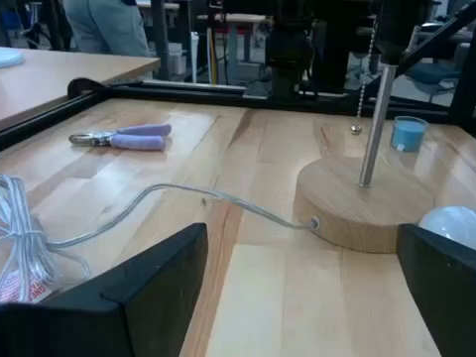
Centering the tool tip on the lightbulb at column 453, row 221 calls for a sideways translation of thirteen centimetres right.
